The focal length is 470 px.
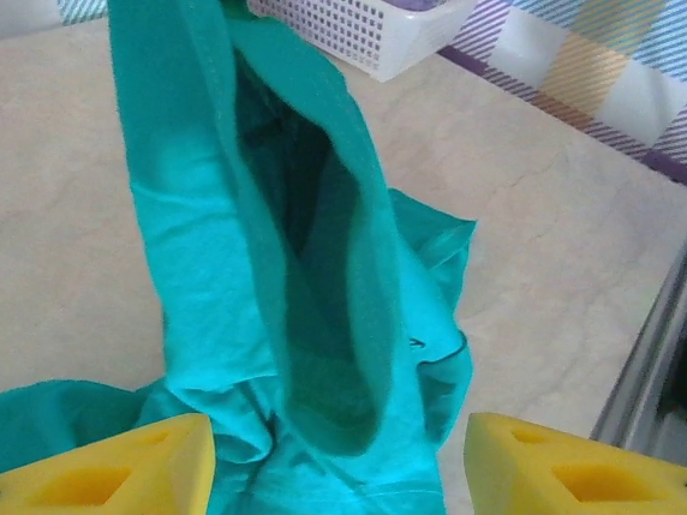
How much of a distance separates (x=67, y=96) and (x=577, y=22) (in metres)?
0.631

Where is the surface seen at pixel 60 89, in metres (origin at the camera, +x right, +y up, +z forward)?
(-0.297, 0.177, 0.487)

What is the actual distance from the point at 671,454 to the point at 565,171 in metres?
0.323

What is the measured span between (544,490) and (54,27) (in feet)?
2.336

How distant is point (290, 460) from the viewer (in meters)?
0.223

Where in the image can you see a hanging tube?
(306, 247)

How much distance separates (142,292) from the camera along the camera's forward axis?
0.346 metres

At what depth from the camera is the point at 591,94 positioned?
2.166 ft

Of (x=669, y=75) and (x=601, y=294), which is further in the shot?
(x=669, y=75)

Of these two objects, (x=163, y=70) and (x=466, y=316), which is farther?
(x=466, y=316)

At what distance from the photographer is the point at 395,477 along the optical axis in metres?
0.231

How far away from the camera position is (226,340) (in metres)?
0.193

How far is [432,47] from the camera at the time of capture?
642mm

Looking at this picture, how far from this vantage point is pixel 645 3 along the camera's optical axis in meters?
0.574

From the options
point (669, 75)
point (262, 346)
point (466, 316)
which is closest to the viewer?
point (262, 346)

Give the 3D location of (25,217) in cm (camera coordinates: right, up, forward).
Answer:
(-25.5, 3.2, 37.1)

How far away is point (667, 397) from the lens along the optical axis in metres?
0.365

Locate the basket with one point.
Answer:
(366, 13)

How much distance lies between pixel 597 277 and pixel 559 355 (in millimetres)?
110
